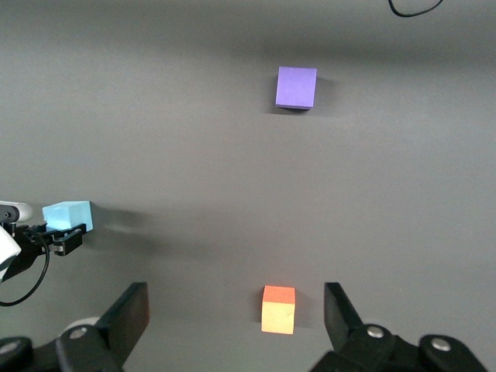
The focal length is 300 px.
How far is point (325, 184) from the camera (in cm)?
56.3
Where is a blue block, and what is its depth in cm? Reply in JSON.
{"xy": [68, 215], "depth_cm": 56.8}
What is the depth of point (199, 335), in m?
0.653
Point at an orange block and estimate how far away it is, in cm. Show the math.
Position in the image: (278, 308)
Edges: (261, 308), (295, 311)
Size in the image = sqrt((295 - 261)**2 + (311 - 308)**2) = 34 px
Physical size ~ 6.3 cm
Depth = focal length * physical size / size in the image = 300 * 6.3 / 34 = 55.6 cm
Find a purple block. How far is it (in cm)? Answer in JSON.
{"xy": [296, 87], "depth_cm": 48.5}
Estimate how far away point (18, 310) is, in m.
0.699
